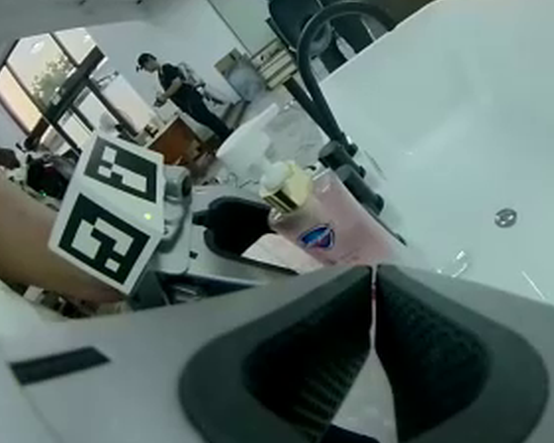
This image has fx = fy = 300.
<question>What's the distance from my viewpoint to the point at x=270, y=184 (cm)?</question>
<answer>About 23.7cm.</answer>
<question>Of the point at x=511, y=273 and the point at x=370, y=147, which is a longer way from the camera?</question>
<answer>The point at x=370, y=147.</answer>
<question>Camera distance of the bottle (cm)?</question>
<answer>About 25.8cm.</answer>
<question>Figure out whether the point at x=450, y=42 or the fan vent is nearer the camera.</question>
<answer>Not visible.</answer>
